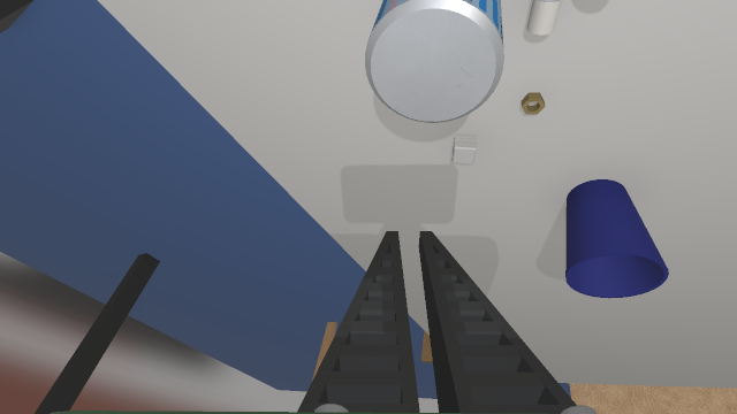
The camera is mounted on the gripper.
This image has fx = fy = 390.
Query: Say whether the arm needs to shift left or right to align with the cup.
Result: right
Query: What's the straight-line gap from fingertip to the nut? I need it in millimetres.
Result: 264 millimetres
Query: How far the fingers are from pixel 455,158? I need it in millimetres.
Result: 264 millimetres
